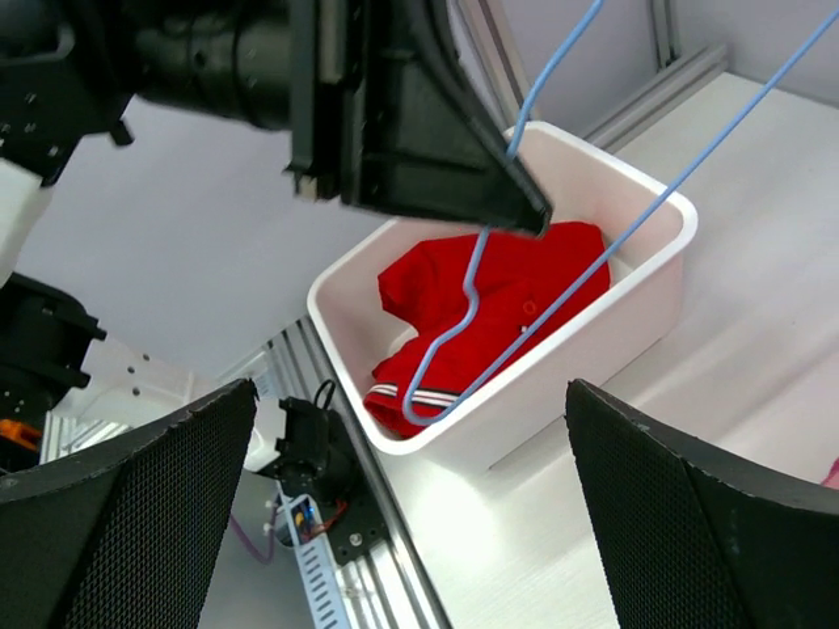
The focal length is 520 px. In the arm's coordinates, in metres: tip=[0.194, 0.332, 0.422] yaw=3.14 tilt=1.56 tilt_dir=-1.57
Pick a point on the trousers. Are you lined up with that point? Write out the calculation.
Trousers: pixel (557, 261)
Going straight down, the gripper lands at: (615, 614)
Offset right in the image ≈ 0.031 m, after correcting for the viewing angle (in raw pixels, the point is left of the landing spot)
Offset up in the image ≈ 0.313 m
Image right, in the arm's axes = (cos(yaw), sin(yaw)) = (cos(3.14), sin(3.14)) = (-1.000, 0.002)
Image up, in the arm's axes = (-sin(yaw), cos(yaw)) = (-0.002, -1.000)
Move = offset right × image right + offset up × image up = 0.031 × (-1.000, 0.002) + 0.313 × (-0.002, -1.000) = (-0.032, -0.313) m
Goal = tip + move = (0.194, 0.332) + (-0.032, -0.313) = (0.162, 0.019) m
Length of the move = √((-0.032)² + (-0.313)²) = 0.315 m
Lined up (within 0.02 m)? 0.315 ≥ 0.02, so no
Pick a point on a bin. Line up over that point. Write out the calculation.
Bin: pixel (616, 334)
Going straight down, the gripper lands at: (615, 614)
Offset right in the image ≈ 0.066 m
Offset up in the image ≈ 0.209 m
Image right, in the arm's axes = (cos(yaw), sin(yaw)) = (cos(3.14), sin(3.14)) = (-1.000, 0.002)
Image up, in the arm's axes = (-sin(yaw), cos(yaw)) = (-0.002, -1.000)
Move = offset right × image right + offset up × image up = 0.066 × (-1.000, 0.002) + 0.209 × (-0.002, -1.000) = (-0.066, -0.209) m
Goal = tip + move = (0.194, 0.332) + (-0.066, -0.209) = (0.128, 0.123) m
Length of the move = √((-0.066)² + (-0.209)²) = 0.219 m
Lined up before moving (within 0.02 m)? 0.219 ≥ 0.02, so no
